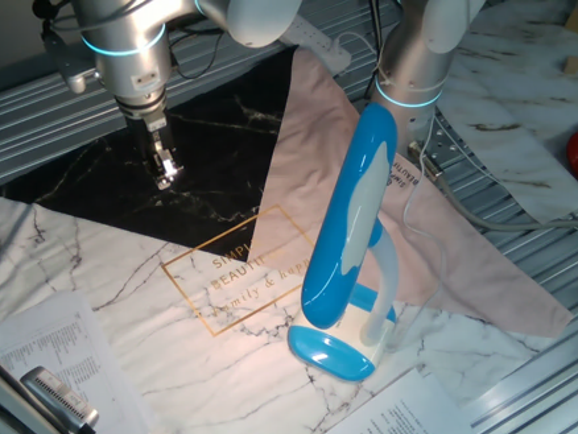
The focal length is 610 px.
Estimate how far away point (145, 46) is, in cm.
71.7
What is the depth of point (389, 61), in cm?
105.6
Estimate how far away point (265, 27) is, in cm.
66.2
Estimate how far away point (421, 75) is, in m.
1.042
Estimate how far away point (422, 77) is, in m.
1.045
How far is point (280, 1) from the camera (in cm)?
65.0
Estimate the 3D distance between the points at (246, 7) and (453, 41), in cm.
49.2
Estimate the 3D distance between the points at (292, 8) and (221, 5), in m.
0.080
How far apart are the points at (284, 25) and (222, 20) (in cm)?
7.1
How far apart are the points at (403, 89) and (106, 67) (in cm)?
55.8
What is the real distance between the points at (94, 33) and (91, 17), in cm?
2.3
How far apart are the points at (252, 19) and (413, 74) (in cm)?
48.3
